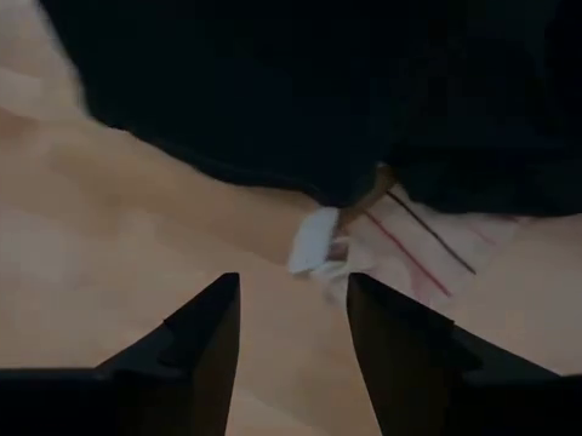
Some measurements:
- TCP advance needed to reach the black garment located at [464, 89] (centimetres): 11.0
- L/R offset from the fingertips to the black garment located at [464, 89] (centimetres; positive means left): -9.4
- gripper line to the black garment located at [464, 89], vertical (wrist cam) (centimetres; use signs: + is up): 4.9
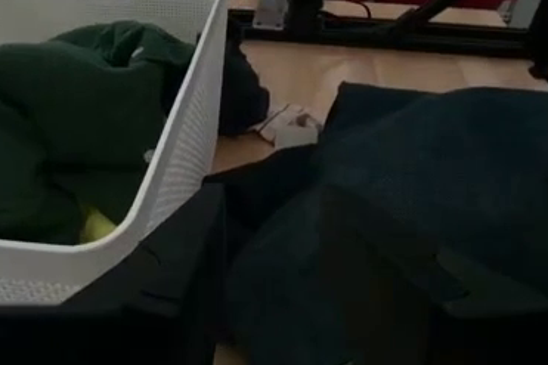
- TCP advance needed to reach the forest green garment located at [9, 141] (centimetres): 20.3
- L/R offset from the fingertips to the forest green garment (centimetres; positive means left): 16.1
